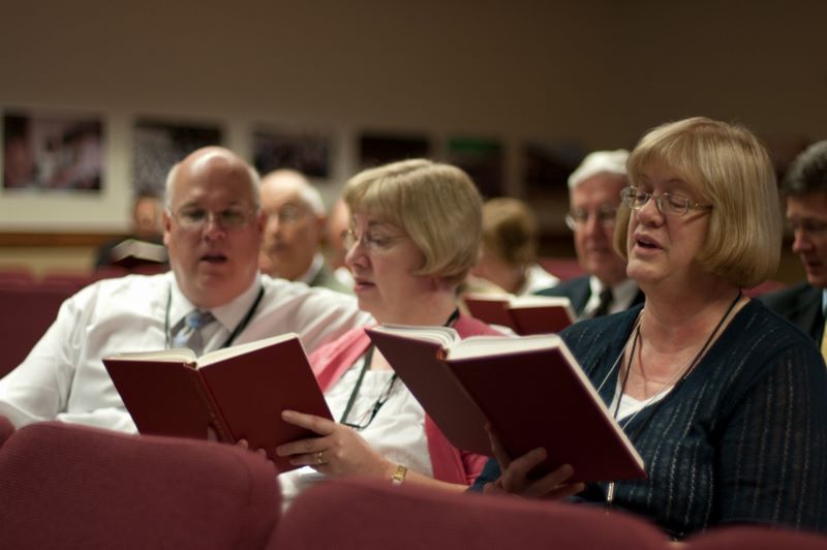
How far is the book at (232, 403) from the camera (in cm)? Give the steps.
Opposite edges: (131, 419), (324, 396)
Physical size ≈ 29.1 cm
Size in the image = √((324 − 131)² + (419 − 396)²) = 194 px
Focal length ≈ 1720 px
Distance = focal length × physical size ÷ size in the image = 1720 × 29.1 ÷ 194 = 258.0 cm
